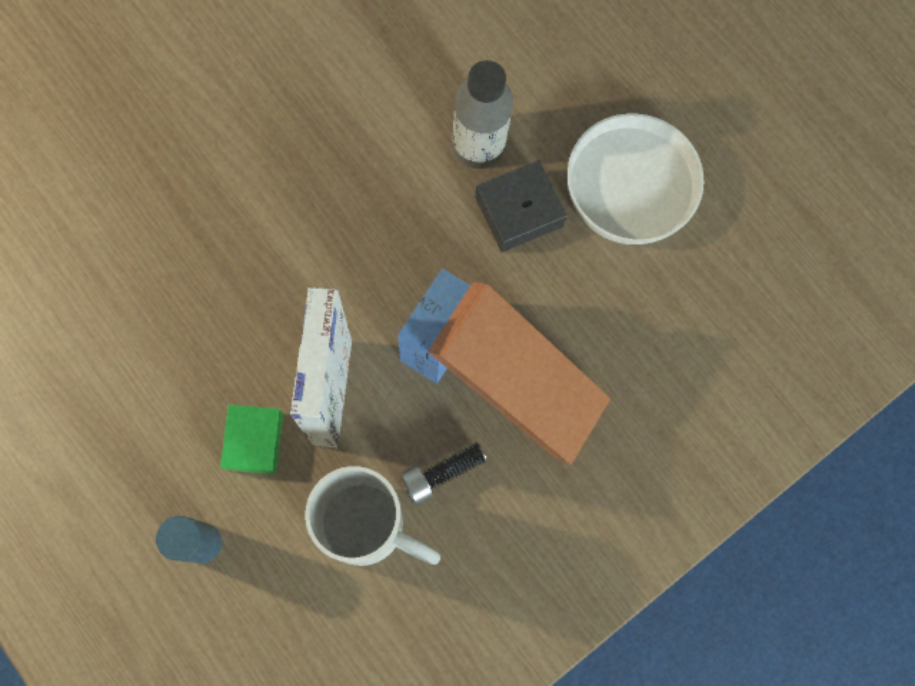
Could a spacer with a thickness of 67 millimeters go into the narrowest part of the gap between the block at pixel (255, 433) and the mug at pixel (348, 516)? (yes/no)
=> No.
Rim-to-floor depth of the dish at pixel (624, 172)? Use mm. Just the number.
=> 17
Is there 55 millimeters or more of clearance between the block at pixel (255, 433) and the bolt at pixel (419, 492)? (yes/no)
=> Yes.
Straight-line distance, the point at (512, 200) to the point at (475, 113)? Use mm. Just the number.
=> 91
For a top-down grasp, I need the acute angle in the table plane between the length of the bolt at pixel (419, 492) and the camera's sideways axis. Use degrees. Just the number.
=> 28
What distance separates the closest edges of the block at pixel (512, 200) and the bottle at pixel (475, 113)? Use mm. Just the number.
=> 21
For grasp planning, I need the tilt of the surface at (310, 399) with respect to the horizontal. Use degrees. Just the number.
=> 0
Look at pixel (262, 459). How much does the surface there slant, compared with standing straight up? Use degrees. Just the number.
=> 90
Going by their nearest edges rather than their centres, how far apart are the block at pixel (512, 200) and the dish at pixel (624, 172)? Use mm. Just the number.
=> 12
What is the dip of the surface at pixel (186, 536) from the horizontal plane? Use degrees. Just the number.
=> 0
